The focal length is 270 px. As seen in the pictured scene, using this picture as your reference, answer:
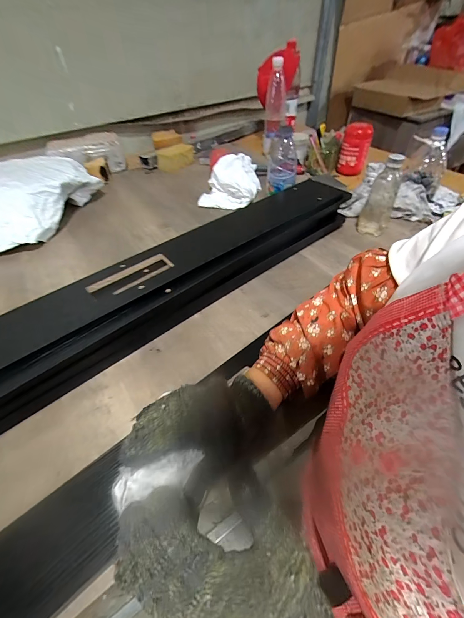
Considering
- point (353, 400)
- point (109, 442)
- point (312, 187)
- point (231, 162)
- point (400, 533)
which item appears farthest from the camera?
point (231, 162)

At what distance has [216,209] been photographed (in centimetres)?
76.7

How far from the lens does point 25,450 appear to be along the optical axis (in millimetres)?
342

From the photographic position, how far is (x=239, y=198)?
2.467 feet

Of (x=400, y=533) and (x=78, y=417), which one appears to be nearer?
(x=400, y=533)

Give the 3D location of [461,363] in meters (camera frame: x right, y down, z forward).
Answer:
(0.152, 0.036, 0.178)

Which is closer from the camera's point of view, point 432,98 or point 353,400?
point 353,400

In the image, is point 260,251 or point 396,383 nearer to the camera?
point 396,383

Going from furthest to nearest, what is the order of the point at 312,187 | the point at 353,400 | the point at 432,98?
the point at 432,98 > the point at 312,187 > the point at 353,400

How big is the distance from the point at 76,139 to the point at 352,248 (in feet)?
3.27

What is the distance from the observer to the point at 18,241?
2.068 feet

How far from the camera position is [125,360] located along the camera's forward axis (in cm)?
43.0

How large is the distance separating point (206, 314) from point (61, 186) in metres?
0.55

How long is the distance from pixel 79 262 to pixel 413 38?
2515 mm

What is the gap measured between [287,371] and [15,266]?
2.170 feet

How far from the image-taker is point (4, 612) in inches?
9.75

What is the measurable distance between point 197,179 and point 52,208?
0.44 m

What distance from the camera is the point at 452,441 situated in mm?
159

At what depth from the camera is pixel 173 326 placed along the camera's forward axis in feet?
1.54

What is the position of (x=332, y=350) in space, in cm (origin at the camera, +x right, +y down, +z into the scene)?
(11.5, 4.8, 30.9)

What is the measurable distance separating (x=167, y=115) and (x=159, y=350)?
1.20m

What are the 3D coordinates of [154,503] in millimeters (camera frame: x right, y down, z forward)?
(-72, 181, 251)

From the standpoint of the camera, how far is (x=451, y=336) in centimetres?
18.8
